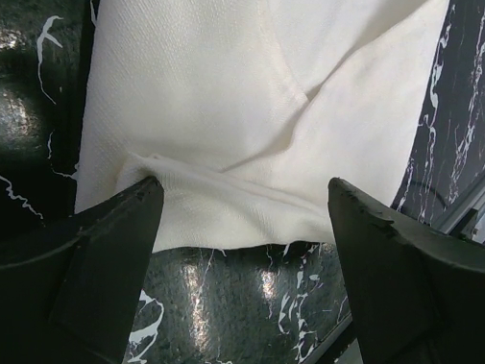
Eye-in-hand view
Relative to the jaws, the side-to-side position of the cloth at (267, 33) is 1.1 cm to the right.
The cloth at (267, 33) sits 17.4 cm from the camera.
